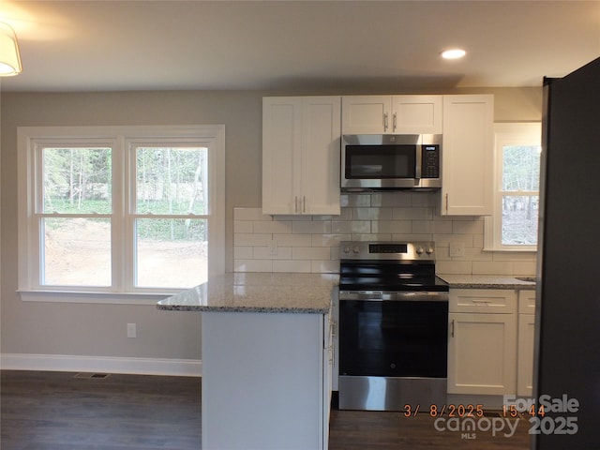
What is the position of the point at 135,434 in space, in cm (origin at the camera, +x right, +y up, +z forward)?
(-98, -125, 226)

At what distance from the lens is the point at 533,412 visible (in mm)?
956

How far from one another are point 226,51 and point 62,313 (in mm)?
2539

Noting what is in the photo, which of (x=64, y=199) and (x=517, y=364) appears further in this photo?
(x=64, y=199)

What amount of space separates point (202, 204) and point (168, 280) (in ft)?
2.28

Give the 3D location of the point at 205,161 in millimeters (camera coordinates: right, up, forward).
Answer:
(-776, 521, 3105)

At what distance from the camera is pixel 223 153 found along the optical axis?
10.00 feet

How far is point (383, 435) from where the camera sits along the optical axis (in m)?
2.27

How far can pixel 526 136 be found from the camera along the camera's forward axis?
9.60ft

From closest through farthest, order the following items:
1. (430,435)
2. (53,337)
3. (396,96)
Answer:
(430,435), (396,96), (53,337)

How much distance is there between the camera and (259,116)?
3039 millimetres

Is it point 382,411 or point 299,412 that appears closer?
point 299,412

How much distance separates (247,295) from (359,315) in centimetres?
86

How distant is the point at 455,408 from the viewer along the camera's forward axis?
2.58 metres

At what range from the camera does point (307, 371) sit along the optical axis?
70.5 inches

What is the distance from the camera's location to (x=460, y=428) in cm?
237

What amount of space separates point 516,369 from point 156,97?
3.35m

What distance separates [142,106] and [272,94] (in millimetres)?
1075

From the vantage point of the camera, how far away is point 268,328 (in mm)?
1792

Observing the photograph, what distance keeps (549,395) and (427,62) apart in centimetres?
212

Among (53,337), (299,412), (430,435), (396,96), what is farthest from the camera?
(53,337)

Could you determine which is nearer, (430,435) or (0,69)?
(0,69)

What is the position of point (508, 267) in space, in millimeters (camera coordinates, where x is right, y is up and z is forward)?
(1634, -334, 2955)
